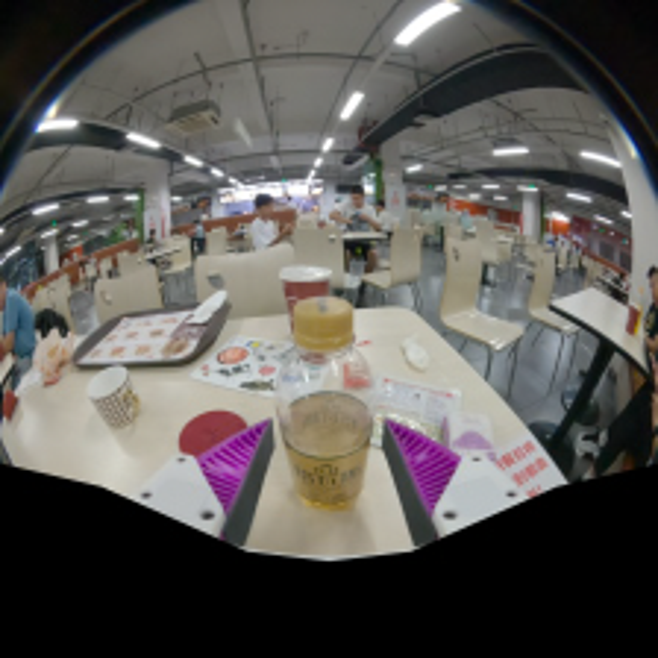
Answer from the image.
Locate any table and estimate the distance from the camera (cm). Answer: (442, 368), 37.3 centimeters
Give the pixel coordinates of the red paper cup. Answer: (306, 286)
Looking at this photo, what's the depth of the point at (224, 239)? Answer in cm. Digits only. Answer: 356.3
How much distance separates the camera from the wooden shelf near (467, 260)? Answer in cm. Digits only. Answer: wooden shelf not found
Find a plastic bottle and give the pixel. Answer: (327, 442)
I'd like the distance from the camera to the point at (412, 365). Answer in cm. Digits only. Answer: 38.3
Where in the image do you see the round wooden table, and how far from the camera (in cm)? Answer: round wooden table not found
